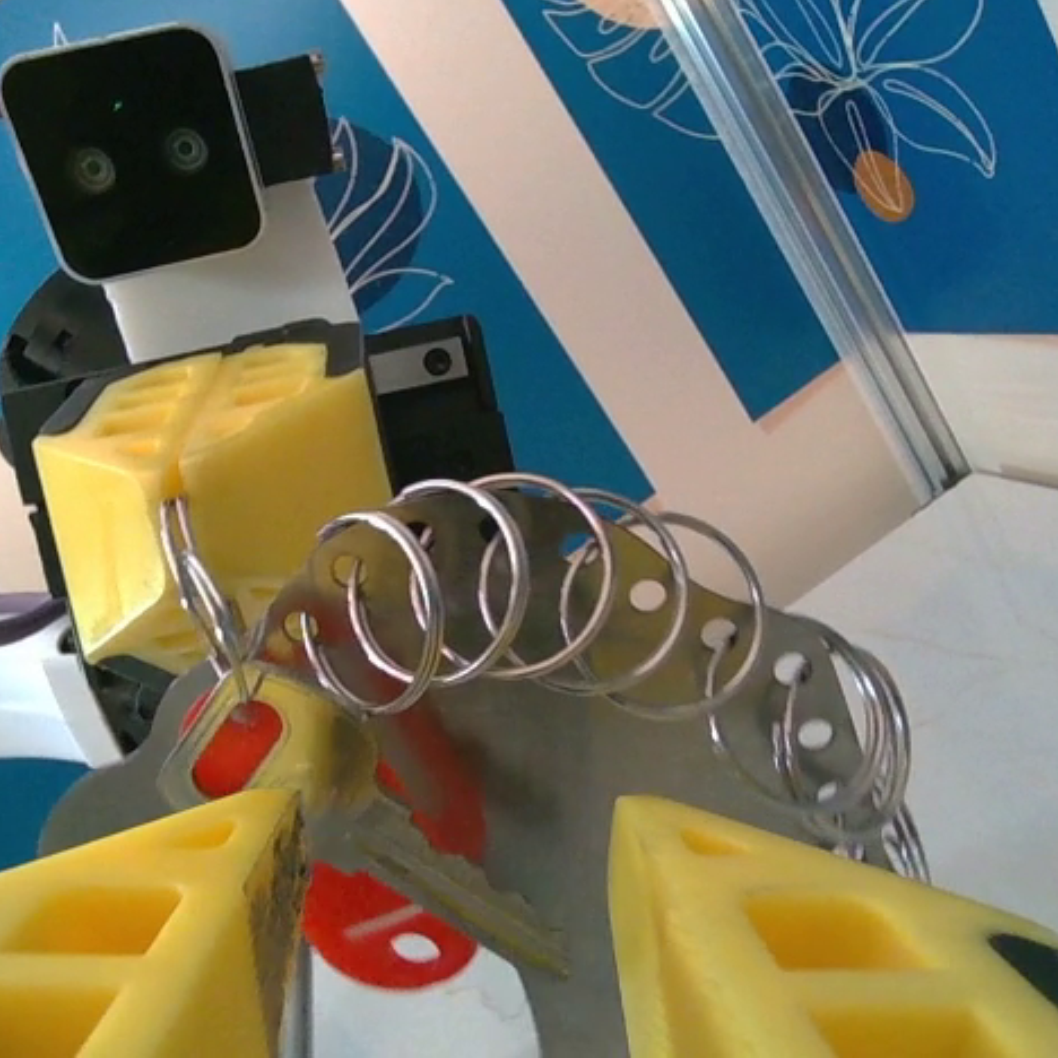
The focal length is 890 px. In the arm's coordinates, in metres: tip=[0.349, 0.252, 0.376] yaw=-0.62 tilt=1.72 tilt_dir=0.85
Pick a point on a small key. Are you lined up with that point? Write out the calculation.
Small key: at (322, 758)
Spot straight below the gripper: below the image
Offset right in the image ≈ -0.013 m
Offset up in the image ≈ 0.011 m
Image right, in the arm's axes = (cos(yaw), sin(yaw)) = (cos(-0.62), sin(-0.62)) = (0.814, -0.581)
Image up, in the arm's axes = (-sin(yaw), cos(yaw)) = (0.581, 0.814)
Move = offset right × image right + offset up × image up = -0.013 × (0.814, -0.581) + 0.011 × (0.581, 0.814) = (-0.004, 0.017) m
Goal = tip + move = (0.349, 0.252) + (-0.004, 0.017) = (0.345, 0.269) m
Distance to move = √((-0.004)² + 0.017²) = 0.017 m
Lined up (within 0.02 m)? 0.017 < 0.02, so yes
